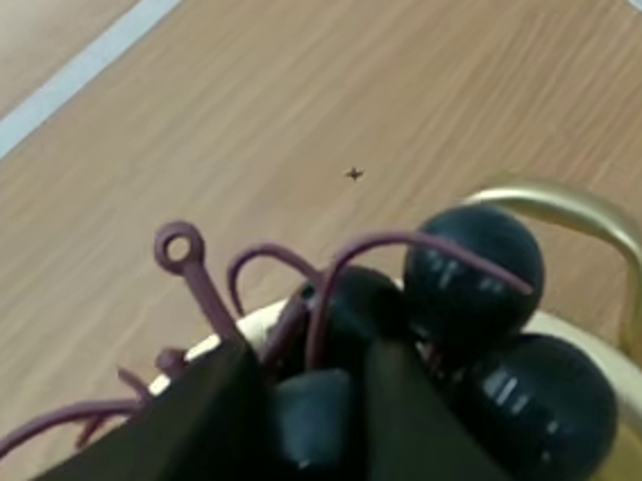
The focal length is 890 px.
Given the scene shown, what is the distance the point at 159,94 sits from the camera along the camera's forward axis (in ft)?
1.069

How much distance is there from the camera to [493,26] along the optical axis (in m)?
0.313

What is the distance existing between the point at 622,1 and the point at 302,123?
0.412 ft

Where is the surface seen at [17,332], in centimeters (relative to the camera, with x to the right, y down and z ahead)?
(-10.0, 3.0, 31.0)

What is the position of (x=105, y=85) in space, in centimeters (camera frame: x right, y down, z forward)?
(-7.9, -5.8, 33.1)

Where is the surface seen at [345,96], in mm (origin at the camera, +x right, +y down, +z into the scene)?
(9, -52, 314)

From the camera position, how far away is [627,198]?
0.948 ft

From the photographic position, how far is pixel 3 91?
33.6 centimetres

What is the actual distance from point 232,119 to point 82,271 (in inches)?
2.86

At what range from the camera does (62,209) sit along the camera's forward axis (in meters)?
0.319

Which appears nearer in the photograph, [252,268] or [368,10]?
[252,268]

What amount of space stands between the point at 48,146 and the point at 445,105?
0.143m

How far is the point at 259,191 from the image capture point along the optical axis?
31.0cm

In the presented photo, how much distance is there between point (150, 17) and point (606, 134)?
17.5 centimetres

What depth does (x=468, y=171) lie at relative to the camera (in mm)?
300

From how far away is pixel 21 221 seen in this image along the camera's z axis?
0.321m

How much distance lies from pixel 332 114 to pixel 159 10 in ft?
0.266

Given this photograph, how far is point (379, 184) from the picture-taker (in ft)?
0.996

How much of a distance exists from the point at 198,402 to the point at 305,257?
7.83 inches
